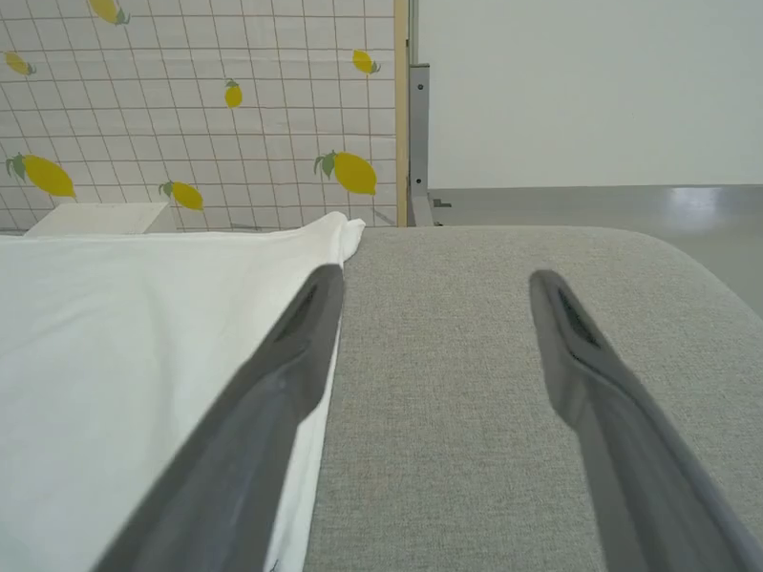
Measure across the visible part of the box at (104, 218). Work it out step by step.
Actual size ~ 24.3 cm
Edges: (41, 219), (172, 217)
Size in the image = sqrt((172 - 41)**2 + (219 - 217)**2) = 131 px
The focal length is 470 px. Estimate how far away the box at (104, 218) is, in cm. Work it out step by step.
Depth = focal length * actual size / size in the image = 470 * 24.3 / 131 = 87.2 cm
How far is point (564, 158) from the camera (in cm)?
110.5
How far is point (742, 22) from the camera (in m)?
0.957
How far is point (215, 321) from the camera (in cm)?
31.8
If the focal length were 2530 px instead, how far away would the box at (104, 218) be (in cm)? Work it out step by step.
Depth = focal length * actual size / size in the image = 2530 * 24.3 / 131 = 469.3 cm
